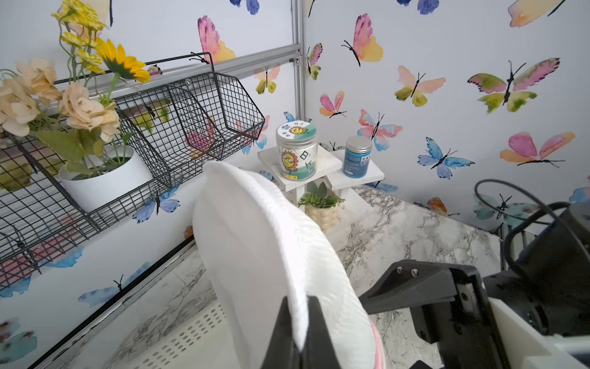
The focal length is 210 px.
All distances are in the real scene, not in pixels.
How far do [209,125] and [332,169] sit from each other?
1.059ft

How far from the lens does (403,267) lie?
194 millimetres

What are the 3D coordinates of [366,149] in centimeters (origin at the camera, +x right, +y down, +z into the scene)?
(17.4, -7.8, 50.4)

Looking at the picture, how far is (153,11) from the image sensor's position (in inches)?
15.57

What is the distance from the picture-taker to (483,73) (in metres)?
0.51

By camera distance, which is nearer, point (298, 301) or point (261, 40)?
point (298, 301)

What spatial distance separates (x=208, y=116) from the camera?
0.48 meters

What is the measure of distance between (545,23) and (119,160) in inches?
32.14

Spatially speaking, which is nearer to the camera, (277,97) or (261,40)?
(261,40)

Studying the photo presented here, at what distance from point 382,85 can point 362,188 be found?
32.7cm

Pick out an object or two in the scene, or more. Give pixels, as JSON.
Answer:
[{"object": "mesh", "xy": [261, 256]}]

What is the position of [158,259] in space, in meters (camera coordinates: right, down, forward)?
(-0.377, 0.195, 0.578)

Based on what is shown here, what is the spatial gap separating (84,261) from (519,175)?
1.07 metres

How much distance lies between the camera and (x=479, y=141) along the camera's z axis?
0.57 metres

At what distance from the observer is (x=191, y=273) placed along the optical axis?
20.96 inches

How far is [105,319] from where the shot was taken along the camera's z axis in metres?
0.46

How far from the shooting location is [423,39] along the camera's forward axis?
541mm

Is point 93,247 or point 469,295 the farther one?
point 93,247
